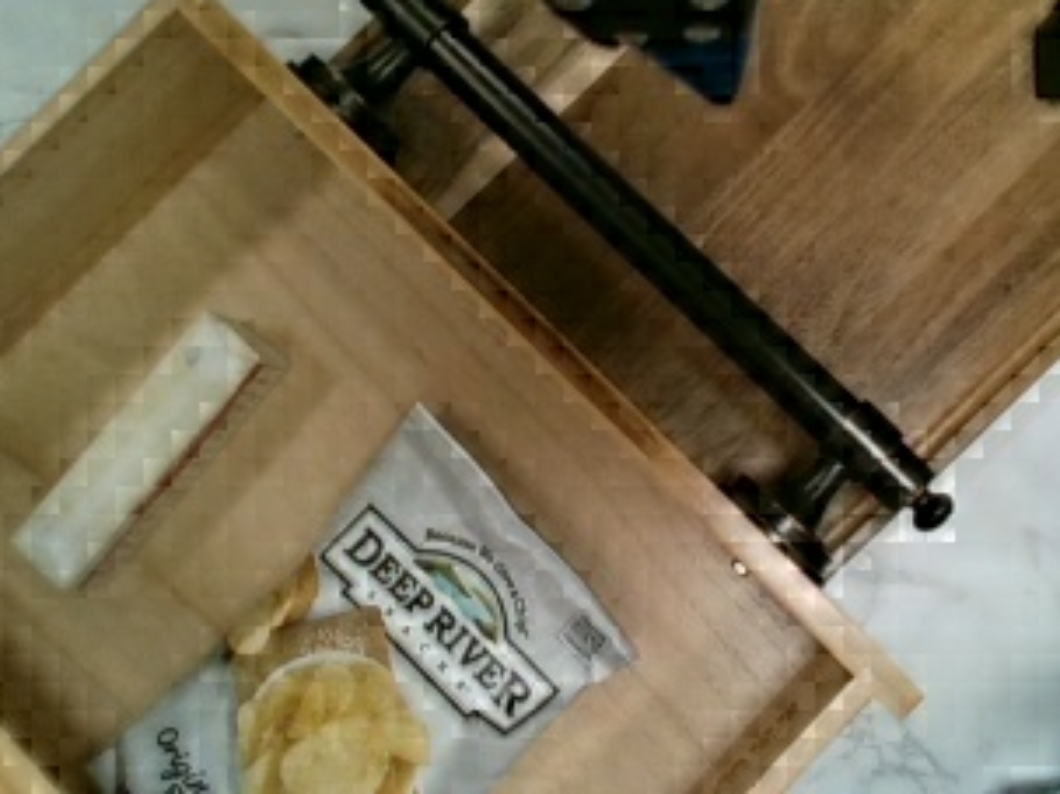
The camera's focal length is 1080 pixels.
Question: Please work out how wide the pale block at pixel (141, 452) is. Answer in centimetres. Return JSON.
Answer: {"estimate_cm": 2.9}

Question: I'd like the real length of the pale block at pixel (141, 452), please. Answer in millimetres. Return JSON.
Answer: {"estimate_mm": 116}

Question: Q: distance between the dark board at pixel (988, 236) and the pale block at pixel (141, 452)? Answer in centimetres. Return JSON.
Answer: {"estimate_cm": 35.0}

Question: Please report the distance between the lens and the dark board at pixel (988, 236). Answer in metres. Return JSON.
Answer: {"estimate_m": 0.456}

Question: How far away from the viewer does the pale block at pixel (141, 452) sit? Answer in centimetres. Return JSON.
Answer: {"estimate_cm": 41.6}

